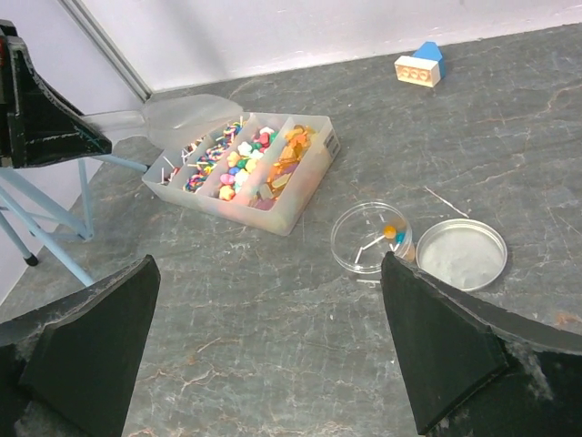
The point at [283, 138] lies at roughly 59 centimeters from the camera.
